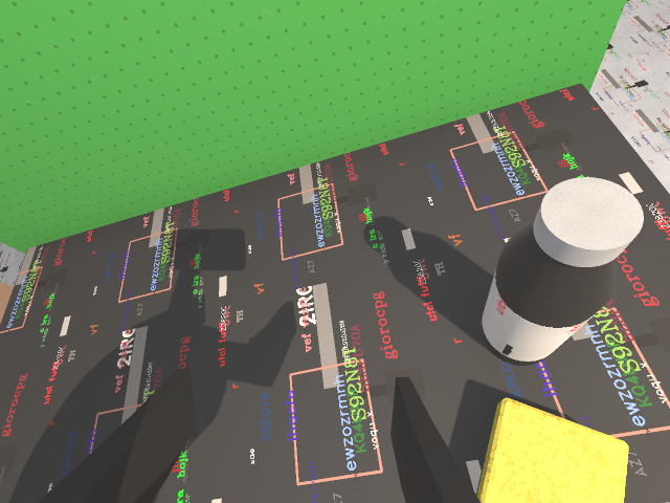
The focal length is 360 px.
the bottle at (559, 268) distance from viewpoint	13.6 centimetres.
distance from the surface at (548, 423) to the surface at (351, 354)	12.9 centimetres.
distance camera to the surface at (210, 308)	32.3 centimetres.
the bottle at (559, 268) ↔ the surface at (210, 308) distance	27.5 centimetres.
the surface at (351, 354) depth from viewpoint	27.0 centimetres.
